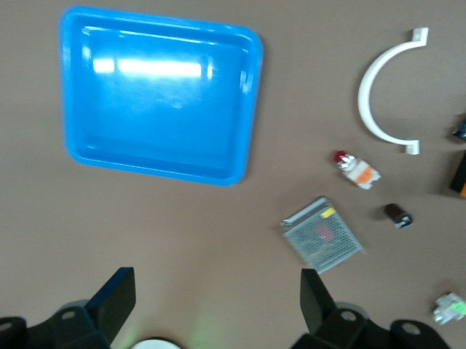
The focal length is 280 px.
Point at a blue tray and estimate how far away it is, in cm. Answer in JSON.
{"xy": [161, 89], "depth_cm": 49.7}
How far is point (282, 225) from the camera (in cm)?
54.8
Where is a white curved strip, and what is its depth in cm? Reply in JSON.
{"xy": [419, 33], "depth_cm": 42.8}
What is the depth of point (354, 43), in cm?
45.5
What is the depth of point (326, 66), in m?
0.468
